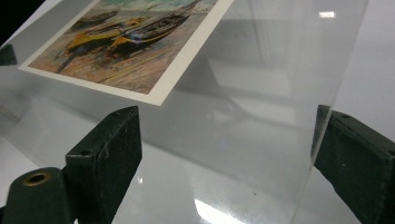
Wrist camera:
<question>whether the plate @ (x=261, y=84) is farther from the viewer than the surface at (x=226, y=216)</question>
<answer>yes</answer>
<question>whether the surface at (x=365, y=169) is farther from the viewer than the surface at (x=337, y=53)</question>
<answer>no</answer>
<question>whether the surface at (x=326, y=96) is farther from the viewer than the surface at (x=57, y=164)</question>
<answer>no</answer>
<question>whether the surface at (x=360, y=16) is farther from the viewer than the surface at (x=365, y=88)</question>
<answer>yes</answer>
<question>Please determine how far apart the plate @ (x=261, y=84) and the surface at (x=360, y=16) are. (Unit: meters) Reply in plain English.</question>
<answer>Somewhere around 0.085 m.</answer>
